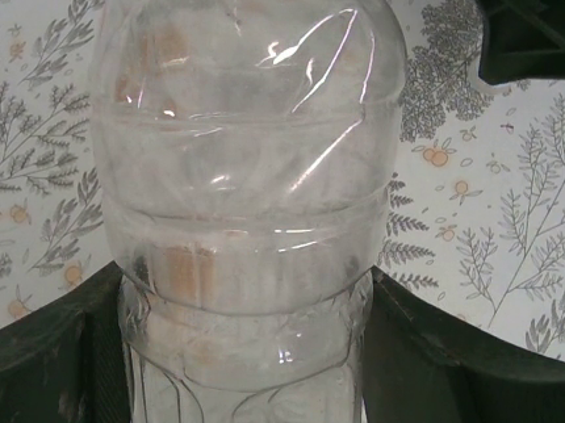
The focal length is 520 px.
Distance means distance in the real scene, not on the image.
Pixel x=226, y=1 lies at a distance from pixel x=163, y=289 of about 5.5 centimeters.
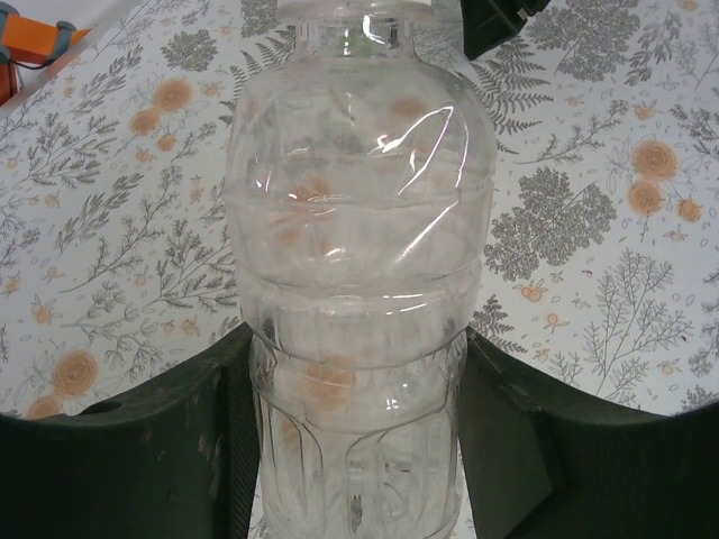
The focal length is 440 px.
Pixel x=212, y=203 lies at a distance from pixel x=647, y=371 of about 41.0 centimeters.
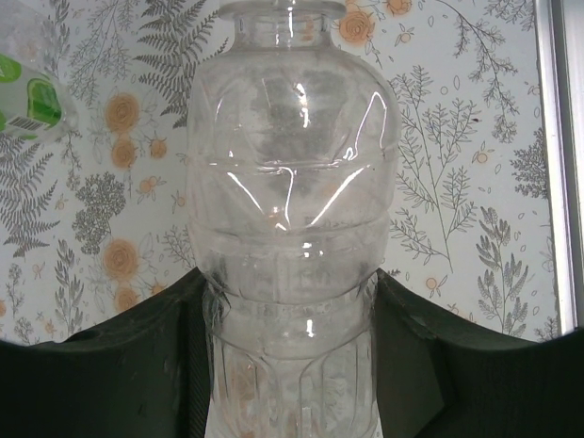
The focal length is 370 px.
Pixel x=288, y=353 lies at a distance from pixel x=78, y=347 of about 4.9 centimeters.
